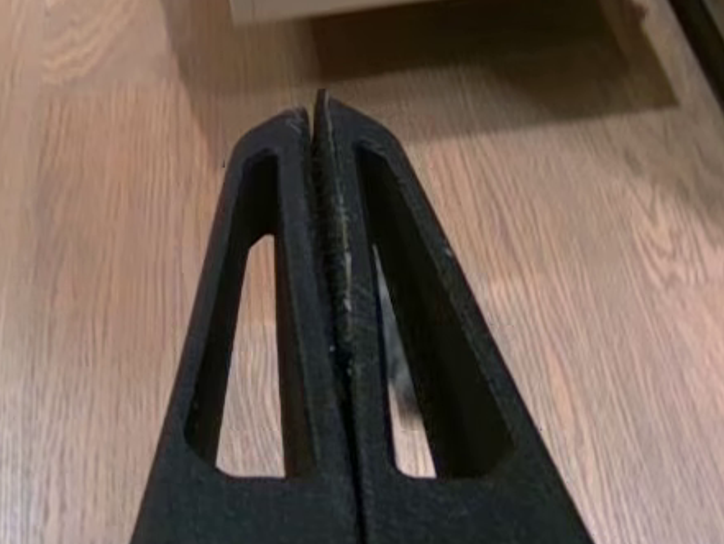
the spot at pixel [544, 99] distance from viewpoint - 40 in
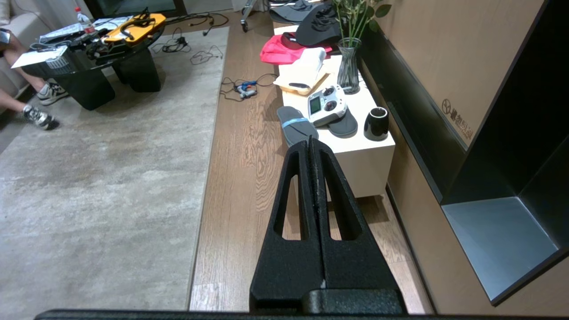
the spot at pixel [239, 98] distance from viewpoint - 80 in
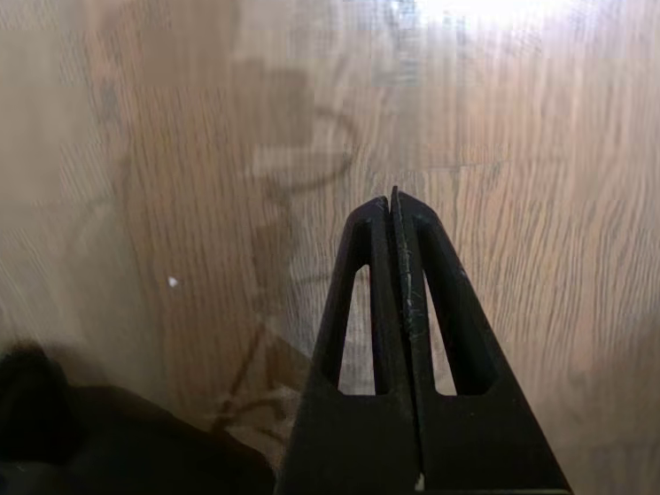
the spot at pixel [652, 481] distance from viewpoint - 24 in
